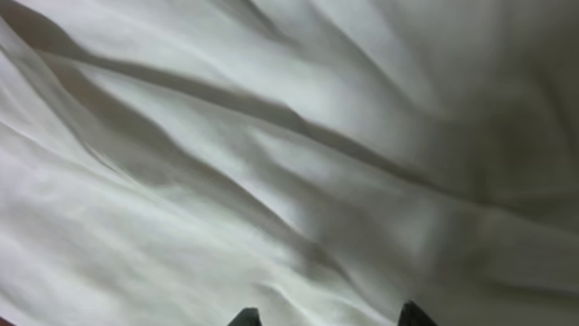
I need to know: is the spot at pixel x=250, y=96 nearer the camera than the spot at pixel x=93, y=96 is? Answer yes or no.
yes

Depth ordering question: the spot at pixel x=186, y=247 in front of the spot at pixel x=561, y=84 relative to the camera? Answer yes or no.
no

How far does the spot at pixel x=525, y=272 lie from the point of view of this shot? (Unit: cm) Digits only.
9.4

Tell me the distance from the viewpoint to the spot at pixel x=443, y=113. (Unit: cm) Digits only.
9.5

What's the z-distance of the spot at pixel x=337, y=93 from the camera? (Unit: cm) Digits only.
10.5

